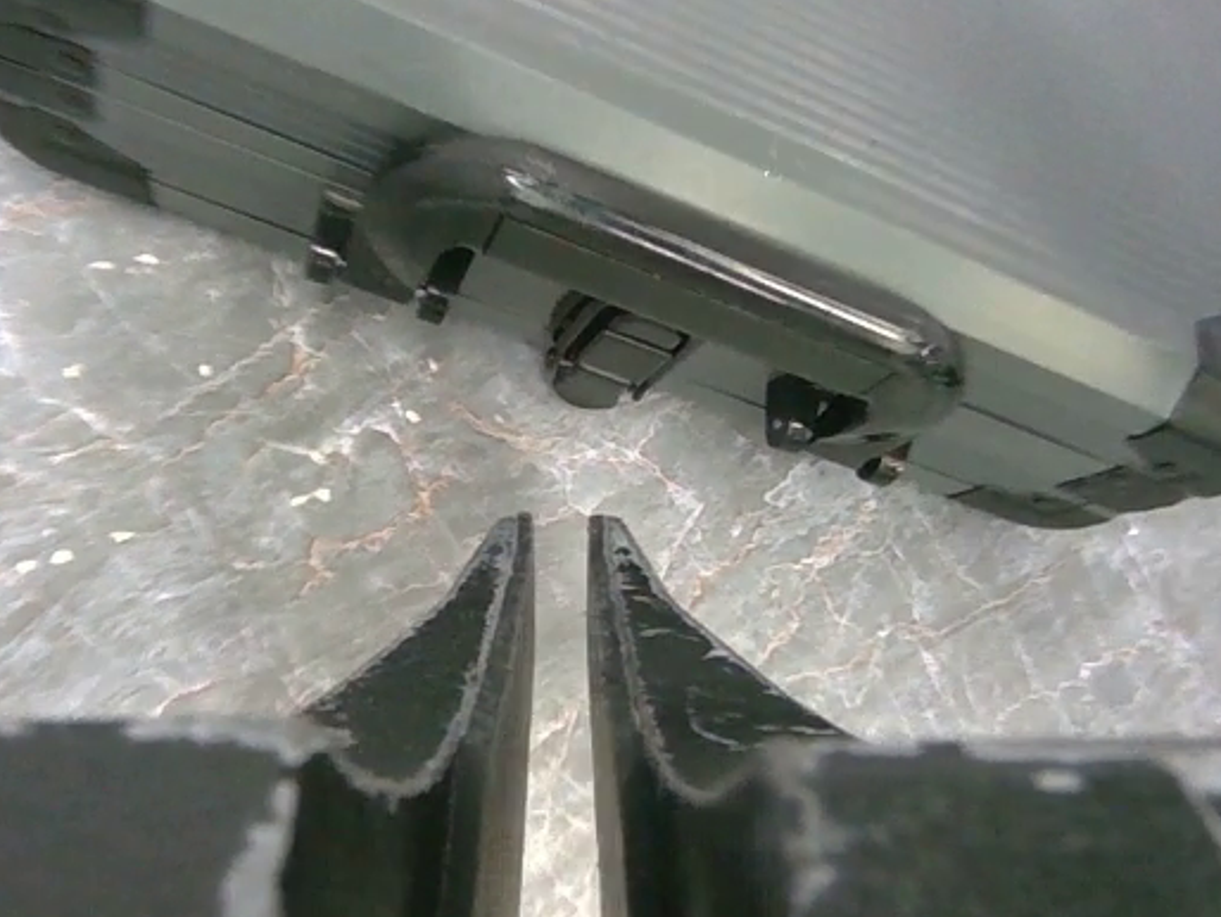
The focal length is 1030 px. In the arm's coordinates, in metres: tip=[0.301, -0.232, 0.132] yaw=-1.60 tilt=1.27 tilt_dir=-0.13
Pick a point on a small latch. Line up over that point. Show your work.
Small latch: at (611, 352)
Where the gripper would land: (413, 655)
Error right in the picture ≈ 0.036 m
Error up in the picture ≈ 0.066 m
Picture right, in the arm's axes = (cos(yaw), sin(yaw)) = (cos(-1.60), sin(-1.60)) = (-0.029, -1.000)
Picture up, in the arm's axes = (-sin(yaw), cos(yaw)) = (1.000, -0.029)
Move = error right × picture right + error up × picture up = 0.036 × (-0.029, -1.000) + 0.066 × (1.000, -0.029) = (0.065, -0.038) m
New position = tip + move = (0.301, -0.232) + (0.065, -0.038) = (0.366, -0.270) m
Length of the move = √(0.065² + (-0.038)²) = 0.075 m
Lined up before moving (within 0.02 m)? 0.075 ≥ 0.02, so no
